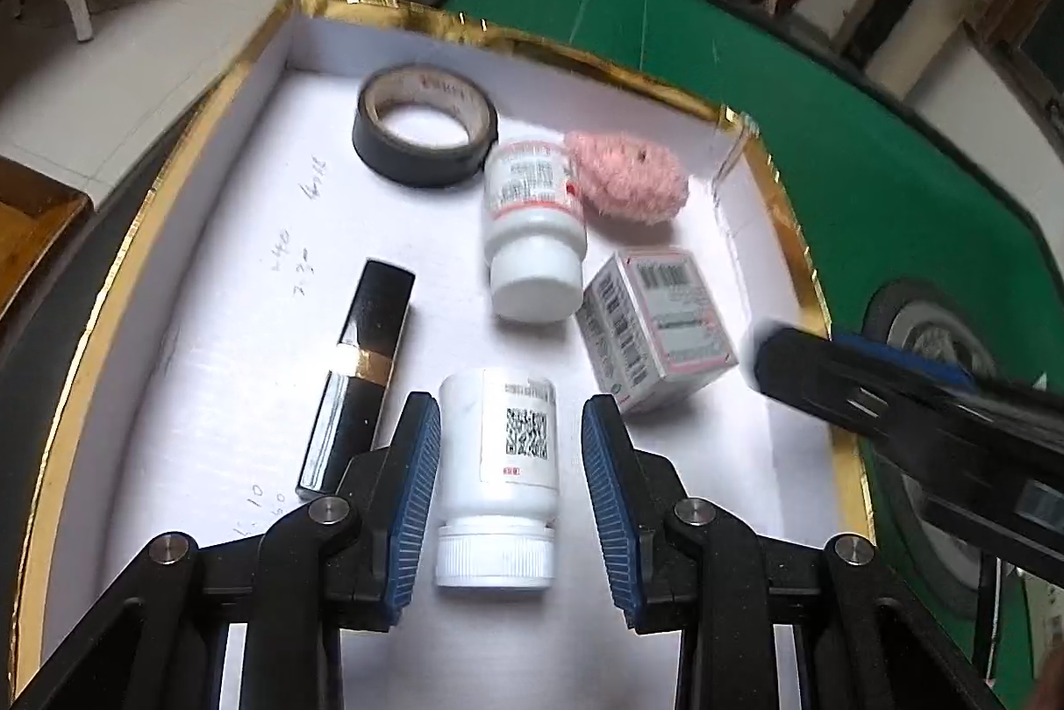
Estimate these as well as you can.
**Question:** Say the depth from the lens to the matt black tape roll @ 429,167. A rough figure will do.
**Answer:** about 8 inches

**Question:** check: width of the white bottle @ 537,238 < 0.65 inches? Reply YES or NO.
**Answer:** NO

